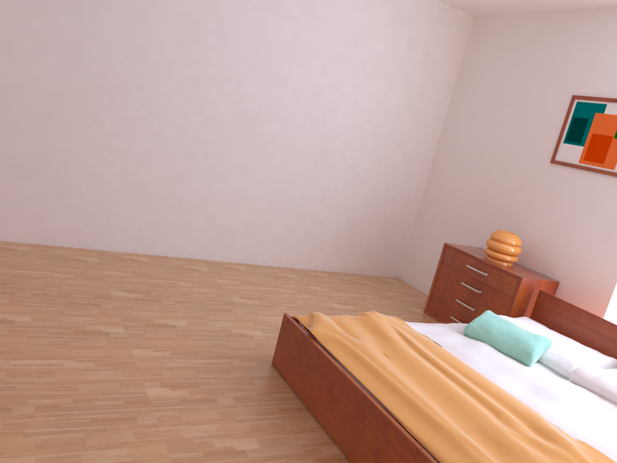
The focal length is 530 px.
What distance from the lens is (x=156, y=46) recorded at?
380 centimetres

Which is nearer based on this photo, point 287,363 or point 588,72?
point 287,363

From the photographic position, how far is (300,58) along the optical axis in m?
4.31

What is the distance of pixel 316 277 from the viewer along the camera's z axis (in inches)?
187

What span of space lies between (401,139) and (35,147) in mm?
3059

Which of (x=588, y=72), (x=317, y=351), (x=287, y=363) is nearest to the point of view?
(x=317, y=351)

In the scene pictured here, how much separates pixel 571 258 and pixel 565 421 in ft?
5.92

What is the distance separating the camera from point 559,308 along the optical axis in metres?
3.61

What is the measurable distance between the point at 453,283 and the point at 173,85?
2.63 meters

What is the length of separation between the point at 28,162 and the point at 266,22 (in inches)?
78.8

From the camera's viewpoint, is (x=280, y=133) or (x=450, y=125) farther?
(x=450, y=125)

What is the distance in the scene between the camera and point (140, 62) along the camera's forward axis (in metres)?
3.78

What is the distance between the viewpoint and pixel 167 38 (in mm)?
3812

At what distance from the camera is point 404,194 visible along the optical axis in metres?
5.19

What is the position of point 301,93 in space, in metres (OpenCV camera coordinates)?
(-0.06, -1.13, 4.40)

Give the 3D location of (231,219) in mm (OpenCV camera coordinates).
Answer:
(-643, -103, 4436)

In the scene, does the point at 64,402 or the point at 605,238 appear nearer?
the point at 64,402

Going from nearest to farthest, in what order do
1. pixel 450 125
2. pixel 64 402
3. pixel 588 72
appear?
pixel 64 402 < pixel 588 72 < pixel 450 125

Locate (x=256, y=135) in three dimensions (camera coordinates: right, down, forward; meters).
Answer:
(-0.42, -0.78, 4.33)

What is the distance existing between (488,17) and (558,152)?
1.56 meters

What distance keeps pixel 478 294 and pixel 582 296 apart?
0.70 m

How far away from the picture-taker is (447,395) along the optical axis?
2.25 metres

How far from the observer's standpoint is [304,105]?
4444 millimetres
